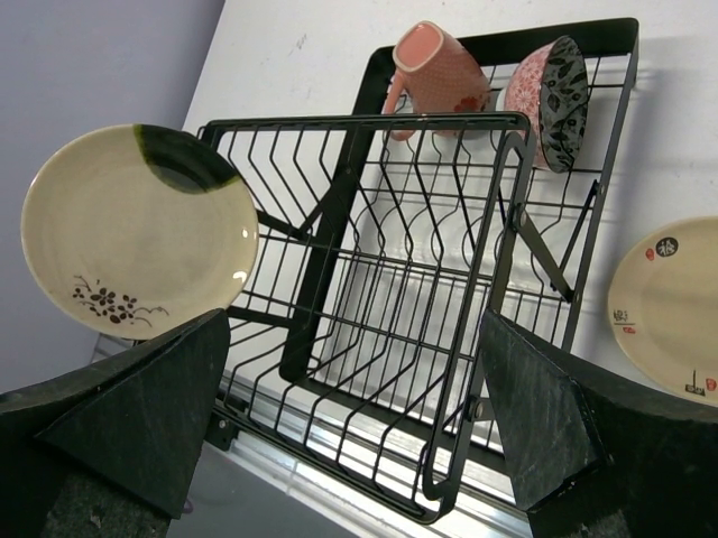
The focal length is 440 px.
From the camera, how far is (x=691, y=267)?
374mm

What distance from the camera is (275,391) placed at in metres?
0.569

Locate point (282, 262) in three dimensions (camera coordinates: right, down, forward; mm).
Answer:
(-116, -5, 598)

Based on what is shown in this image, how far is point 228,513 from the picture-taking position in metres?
0.563

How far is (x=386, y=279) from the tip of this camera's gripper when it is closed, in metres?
0.371

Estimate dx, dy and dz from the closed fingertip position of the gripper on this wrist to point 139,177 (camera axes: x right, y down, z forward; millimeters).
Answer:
(-158, -82, 163)

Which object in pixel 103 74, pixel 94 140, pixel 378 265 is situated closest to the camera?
pixel 94 140

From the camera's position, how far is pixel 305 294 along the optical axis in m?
0.516

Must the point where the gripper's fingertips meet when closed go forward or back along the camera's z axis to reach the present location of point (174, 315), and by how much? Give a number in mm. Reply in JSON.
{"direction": "forward", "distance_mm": 174}

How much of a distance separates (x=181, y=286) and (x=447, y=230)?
0.932ft

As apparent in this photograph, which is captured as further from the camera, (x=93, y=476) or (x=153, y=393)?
(x=153, y=393)

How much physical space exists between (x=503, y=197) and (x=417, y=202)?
0.100 metres

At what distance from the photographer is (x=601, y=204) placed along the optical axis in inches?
15.44

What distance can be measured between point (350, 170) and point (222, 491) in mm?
448

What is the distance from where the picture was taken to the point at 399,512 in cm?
20.7

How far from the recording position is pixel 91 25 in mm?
721

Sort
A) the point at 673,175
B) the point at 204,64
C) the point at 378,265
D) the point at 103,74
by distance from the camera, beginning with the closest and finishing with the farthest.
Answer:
the point at 673,175, the point at 378,265, the point at 103,74, the point at 204,64

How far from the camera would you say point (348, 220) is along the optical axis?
1.771 feet

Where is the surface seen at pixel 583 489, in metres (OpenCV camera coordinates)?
(0.038, 0.039, 0.076)

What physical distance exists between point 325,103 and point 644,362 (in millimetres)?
521

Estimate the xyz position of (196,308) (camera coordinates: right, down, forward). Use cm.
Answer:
(-13.0, 3.2, 33.3)

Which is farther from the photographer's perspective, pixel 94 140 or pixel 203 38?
pixel 203 38

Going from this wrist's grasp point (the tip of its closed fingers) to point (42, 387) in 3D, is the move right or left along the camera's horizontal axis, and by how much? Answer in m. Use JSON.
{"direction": "left", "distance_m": 0.057}

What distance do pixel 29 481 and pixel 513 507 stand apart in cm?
42.9

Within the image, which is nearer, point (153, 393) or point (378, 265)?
point (153, 393)

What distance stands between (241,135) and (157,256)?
46.6cm

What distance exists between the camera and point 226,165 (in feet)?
1.091
